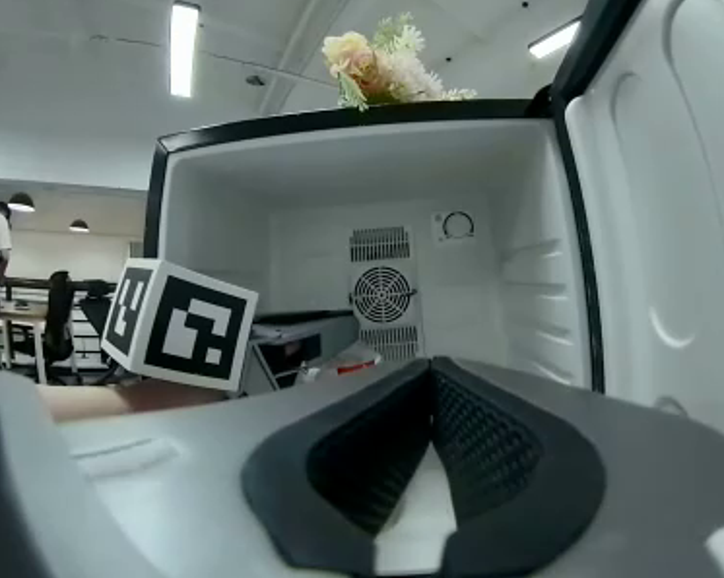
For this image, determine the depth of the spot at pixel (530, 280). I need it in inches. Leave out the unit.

10.9

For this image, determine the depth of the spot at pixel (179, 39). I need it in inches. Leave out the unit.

62.7

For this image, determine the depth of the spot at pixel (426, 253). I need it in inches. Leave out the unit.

16.5

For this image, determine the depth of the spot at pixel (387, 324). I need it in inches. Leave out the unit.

16.8

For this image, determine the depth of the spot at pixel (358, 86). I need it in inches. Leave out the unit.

8.0

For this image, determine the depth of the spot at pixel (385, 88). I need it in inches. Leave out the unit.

8.5

